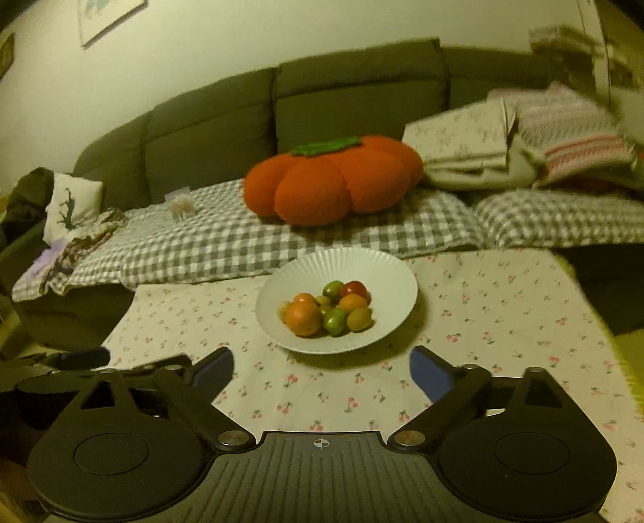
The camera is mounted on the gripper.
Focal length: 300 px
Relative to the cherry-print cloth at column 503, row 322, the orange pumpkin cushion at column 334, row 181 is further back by 5.5 inches.
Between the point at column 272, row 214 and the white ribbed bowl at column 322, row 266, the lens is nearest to the white ribbed bowl at column 322, row 266.
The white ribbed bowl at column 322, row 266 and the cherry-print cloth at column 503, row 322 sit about 10.7 inches from each other.
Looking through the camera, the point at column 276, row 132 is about 37.0 inches away.
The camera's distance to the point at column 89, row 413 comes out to 2.0 inches.
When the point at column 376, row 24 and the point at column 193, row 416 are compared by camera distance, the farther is the point at column 376, row 24.
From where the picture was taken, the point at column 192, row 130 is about 37.1 inches away.
